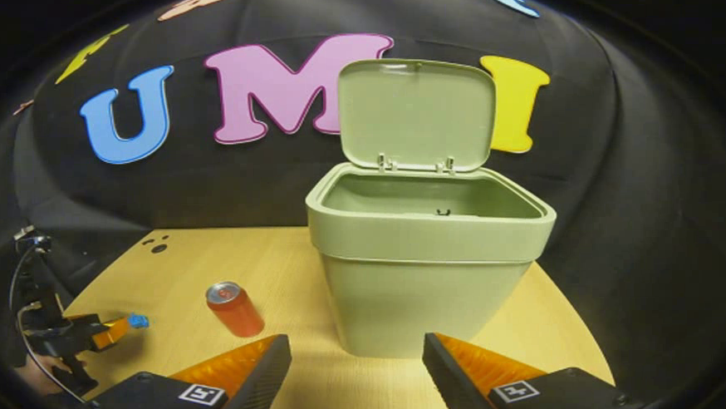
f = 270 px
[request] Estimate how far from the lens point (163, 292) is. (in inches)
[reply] about 17.8 inches
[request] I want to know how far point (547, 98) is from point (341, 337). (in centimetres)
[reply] about 68.4 centimetres
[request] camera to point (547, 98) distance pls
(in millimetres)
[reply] about 443 millimetres
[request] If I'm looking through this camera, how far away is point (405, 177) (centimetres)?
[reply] about 36.2 centimetres
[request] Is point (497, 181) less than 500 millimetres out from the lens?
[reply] yes
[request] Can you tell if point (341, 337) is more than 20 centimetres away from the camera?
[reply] yes
